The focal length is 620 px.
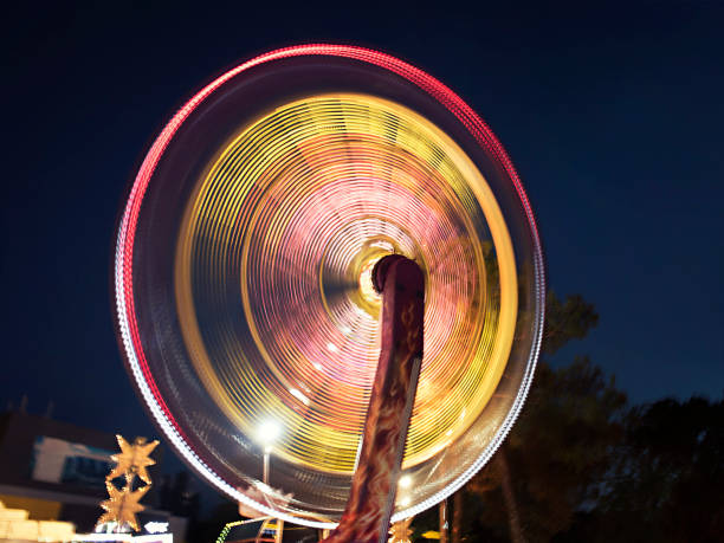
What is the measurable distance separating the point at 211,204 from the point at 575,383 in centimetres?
1348

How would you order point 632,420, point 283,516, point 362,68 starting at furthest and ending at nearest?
1. point 632,420
2. point 362,68
3. point 283,516

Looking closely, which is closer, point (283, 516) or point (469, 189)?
point (283, 516)

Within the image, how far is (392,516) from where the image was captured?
4441mm

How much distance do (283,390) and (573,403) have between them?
12046 mm

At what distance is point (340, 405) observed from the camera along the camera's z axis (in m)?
5.71

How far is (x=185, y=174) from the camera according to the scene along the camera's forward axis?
205 inches

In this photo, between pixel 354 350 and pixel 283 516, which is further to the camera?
pixel 354 350

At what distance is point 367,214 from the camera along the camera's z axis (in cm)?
615

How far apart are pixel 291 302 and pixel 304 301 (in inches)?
5.0

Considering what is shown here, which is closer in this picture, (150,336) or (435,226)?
(150,336)

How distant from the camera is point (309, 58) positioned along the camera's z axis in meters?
5.45

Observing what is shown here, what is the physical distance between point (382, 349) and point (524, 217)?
2.15m

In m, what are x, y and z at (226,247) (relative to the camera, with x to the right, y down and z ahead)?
(-1.21, -0.21, 5.56)

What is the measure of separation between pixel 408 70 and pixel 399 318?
7.74 feet

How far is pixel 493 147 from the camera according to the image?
5996 millimetres

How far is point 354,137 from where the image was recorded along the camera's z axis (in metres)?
5.91

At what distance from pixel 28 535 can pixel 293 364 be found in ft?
10.4

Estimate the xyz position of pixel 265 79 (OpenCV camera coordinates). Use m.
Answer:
(-0.82, -1.63, 5.32)

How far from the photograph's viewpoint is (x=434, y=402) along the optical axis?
5871mm

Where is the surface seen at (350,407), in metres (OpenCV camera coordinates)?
(-0.10, 1.25, 5.75)

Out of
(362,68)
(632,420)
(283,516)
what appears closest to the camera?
(283,516)

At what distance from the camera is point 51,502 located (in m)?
27.8
